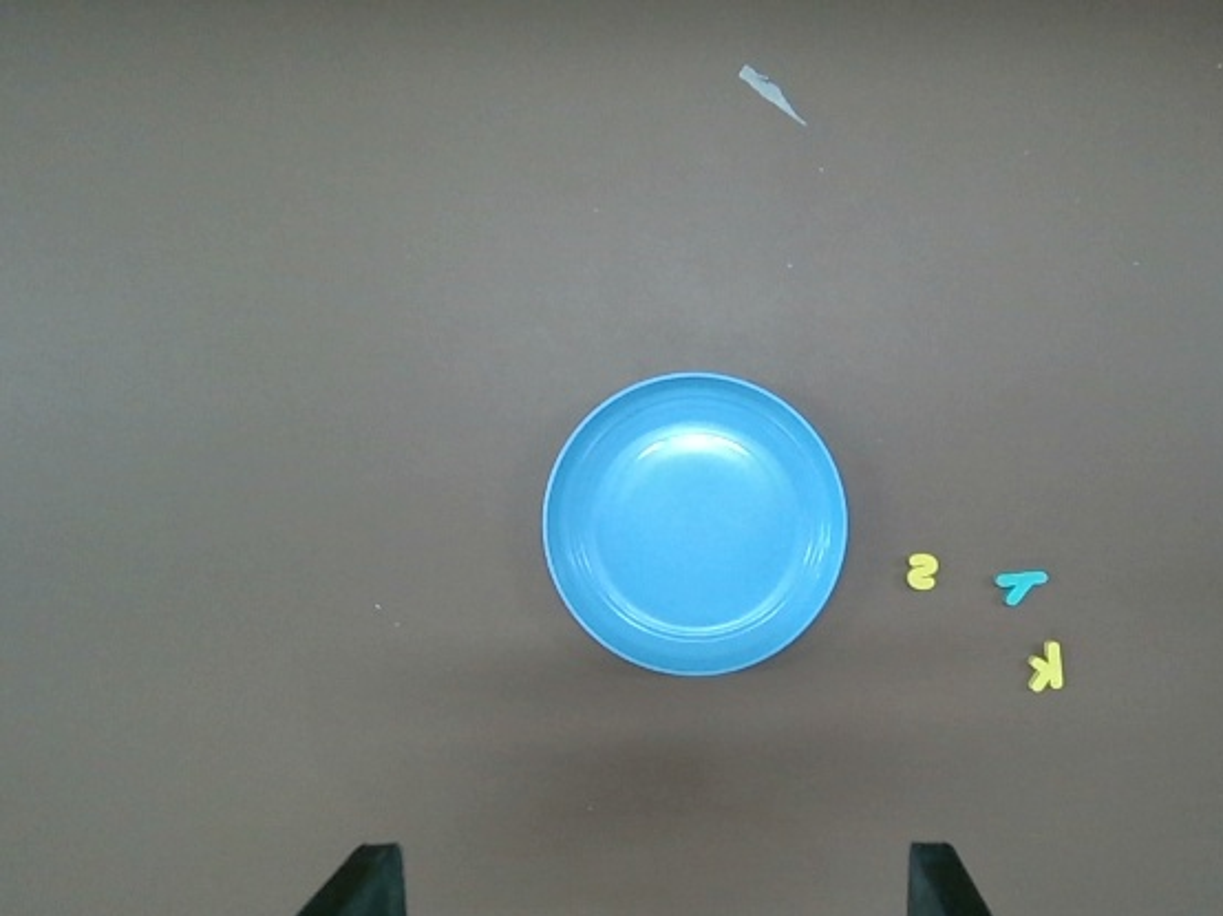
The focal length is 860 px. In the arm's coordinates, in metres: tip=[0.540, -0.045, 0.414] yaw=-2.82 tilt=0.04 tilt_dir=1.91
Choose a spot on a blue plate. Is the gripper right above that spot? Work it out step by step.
Blue plate: at (694, 497)
Where the gripper would land: (698, 554)
Error right in the image ≈ -0.001 m
Error up in the image ≈ 0.038 m
Image right, in the arm's axes = (cos(yaw), sin(yaw)) = (cos(-2.82), sin(-2.82)) = (-0.949, -0.316)
Image up, in the arm's axes = (-sin(yaw), cos(yaw)) = (0.316, -0.949)
Move = error right × image right + error up × image up = -0.001 × (-0.949, -0.316) + 0.038 × (0.316, -0.949) = (0.013, -0.036) m
Target = tip + move = (0.540, -0.045) + (0.013, -0.036) = (0.553, -0.081) m
Distance to move = √(0.013² + (-0.036)²) = 0.038 m
Lined up (within 0.02 m)? 0.038 ≥ 0.02, so no
